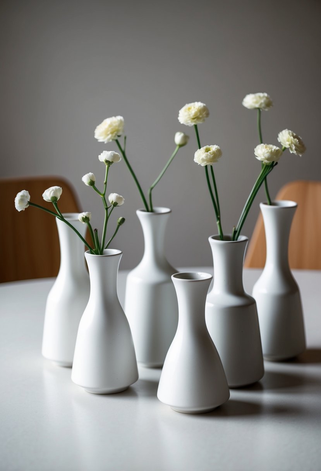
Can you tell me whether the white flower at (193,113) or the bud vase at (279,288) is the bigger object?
In real life, the bud vase.
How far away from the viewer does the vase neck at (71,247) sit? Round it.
That's 98 centimeters.
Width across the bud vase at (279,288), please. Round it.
Approximately 5 centimeters.
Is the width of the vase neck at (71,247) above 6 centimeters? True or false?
False.
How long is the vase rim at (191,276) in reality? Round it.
My estimate is 4 centimeters.
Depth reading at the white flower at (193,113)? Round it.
Somewhere near 92 centimeters.
